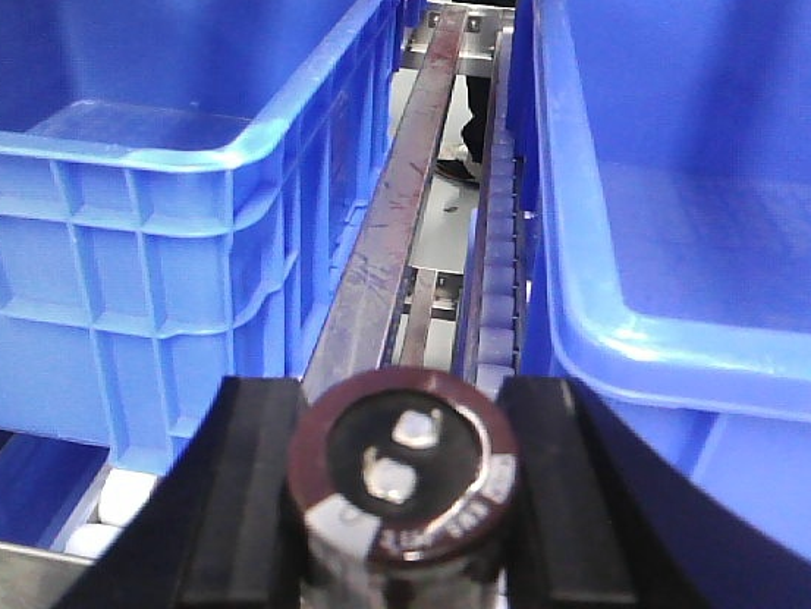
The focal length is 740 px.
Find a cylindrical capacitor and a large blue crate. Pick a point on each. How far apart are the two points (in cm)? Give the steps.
Cylindrical capacitor: pixel (405, 455), depth ≈ 8.7 cm
Large blue crate: pixel (160, 138), depth ≈ 63.3 cm
Offset across the image ≈ 23.0 cm
Depth offset = 63.3 − 8.7 = 54.6 cm
Distance = √(offset across the image² + depth offset²) = √(23.0² + 54.6²) = 59.2 cm
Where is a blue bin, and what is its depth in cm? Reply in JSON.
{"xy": [701, 282], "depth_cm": 49.2}
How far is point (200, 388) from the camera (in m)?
0.30
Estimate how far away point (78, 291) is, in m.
0.28
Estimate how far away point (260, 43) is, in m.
0.62
